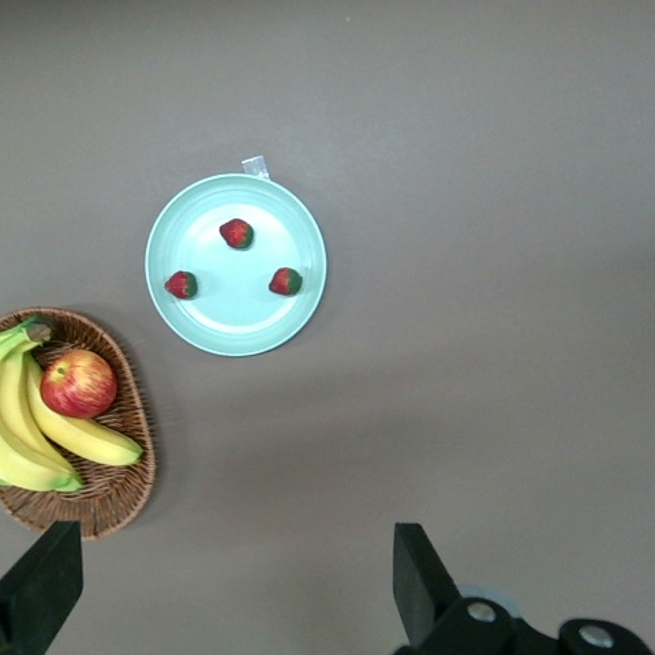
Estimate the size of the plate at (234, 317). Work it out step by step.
Real size ~ 19.8 cm
Edge pixels: (171, 200), (299, 329)
Apparent size = sqrt((299 - 171)**2 + (329 - 200)**2) = 182 px
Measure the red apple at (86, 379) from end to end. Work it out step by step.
Real size ~ 7.3 cm
Edge pixels: (50, 407), (107, 364)
Apparent size = sqrt((107 - 50)**2 + (407 - 364)**2) = 71 px
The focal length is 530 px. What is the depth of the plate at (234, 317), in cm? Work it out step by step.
Distance = focal length * real size / apparent size = 530 * 19.8 / 182 = 57.7 cm
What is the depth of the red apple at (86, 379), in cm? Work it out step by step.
Distance = focal length * real size / apparent size = 530 * 7.3 / 71 = 54.5 cm
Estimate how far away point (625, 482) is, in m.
0.616
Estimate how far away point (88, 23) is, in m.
0.572
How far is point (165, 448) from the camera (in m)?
0.633
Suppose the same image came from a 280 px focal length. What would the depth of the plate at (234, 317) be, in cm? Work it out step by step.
Distance = focal length * real size / apparent size = 280 * 19.8 / 182 = 30.5 cm
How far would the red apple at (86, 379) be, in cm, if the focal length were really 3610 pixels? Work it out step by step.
Distance = focal length * real size / apparent size = 3610 * 7.3 / 71 = 371.2 cm
